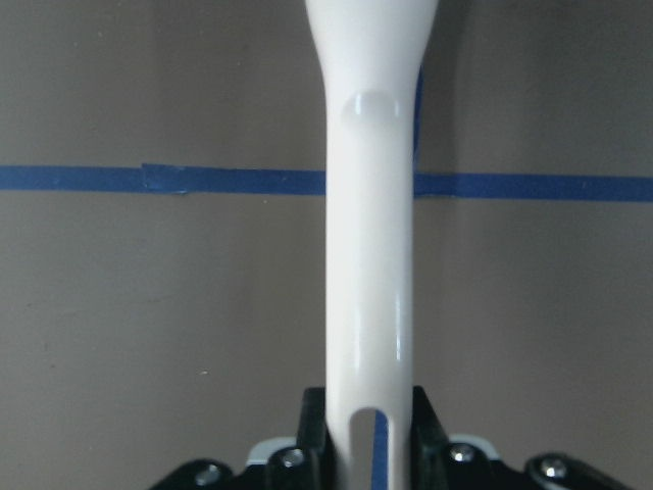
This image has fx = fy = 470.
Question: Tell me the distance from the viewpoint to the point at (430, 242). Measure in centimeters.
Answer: About 19.3 centimeters.

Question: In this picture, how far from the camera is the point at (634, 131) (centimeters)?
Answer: Roughly 17.8 centimeters from the viewpoint.

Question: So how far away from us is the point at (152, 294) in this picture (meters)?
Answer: Close to 0.202 meters.

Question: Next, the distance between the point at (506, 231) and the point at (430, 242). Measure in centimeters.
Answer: My estimate is 3.1 centimeters.

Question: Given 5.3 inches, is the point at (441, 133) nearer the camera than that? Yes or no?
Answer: No.

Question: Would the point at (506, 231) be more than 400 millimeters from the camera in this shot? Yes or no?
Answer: No.

